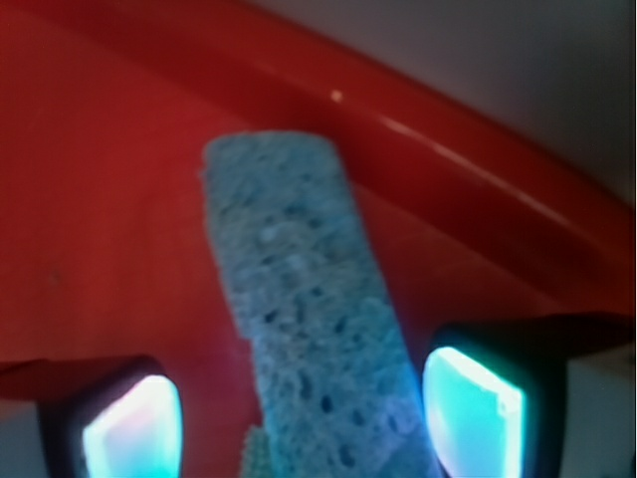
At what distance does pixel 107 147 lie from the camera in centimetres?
9.5

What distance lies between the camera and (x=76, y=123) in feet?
0.315

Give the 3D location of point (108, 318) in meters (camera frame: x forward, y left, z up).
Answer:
(0.090, 0.055, -0.021)

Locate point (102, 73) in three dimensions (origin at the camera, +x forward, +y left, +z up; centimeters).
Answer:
(9.7, 6.3, 5.4)

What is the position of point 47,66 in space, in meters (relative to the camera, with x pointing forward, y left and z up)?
(0.098, 0.084, 0.058)

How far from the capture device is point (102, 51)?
0.322ft

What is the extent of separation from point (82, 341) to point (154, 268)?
3.0cm

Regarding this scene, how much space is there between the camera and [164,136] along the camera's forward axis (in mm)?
95

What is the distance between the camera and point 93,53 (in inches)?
3.86

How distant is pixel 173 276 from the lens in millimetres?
91

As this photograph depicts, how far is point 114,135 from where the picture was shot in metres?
0.095

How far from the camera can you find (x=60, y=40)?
0.099 meters

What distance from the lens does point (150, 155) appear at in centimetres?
9.5

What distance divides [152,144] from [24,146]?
0.145 ft
